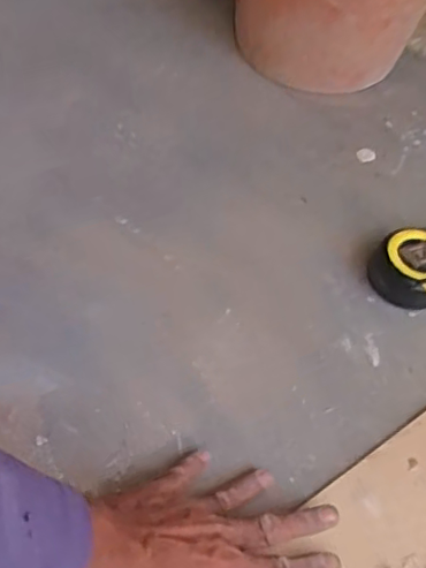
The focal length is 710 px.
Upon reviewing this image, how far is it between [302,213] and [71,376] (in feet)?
0.91

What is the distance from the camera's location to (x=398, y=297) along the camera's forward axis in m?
0.63

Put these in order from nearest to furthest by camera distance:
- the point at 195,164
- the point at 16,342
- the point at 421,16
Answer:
the point at 16,342, the point at 195,164, the point at 421,16

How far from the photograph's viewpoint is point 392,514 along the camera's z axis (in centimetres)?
51.7

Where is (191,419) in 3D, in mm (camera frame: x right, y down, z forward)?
(-17, 106, 549)

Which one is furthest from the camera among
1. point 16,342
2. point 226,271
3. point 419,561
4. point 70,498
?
point 226,271

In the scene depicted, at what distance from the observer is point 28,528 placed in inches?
12.51

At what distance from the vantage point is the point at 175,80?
81.2cm

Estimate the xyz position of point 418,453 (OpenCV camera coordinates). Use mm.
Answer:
(156, 130, 551)

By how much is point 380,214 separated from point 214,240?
6.51 inches

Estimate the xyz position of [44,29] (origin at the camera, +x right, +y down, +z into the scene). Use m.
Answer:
(-0.193, -0.291, 0.802)

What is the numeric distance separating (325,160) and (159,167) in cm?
17.1

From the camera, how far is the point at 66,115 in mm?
722

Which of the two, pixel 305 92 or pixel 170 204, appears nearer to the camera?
pixel 170 204

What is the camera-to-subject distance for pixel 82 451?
0.52 m

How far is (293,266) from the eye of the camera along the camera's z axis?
2.125 feet

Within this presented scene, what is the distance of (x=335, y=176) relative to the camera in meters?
0.73

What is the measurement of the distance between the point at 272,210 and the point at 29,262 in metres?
0.24

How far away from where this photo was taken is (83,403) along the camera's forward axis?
0.55 metres

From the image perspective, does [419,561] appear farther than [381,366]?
No

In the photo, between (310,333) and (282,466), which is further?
(310,333)

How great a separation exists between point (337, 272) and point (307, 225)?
0.194 feet

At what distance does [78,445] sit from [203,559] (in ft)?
0.48
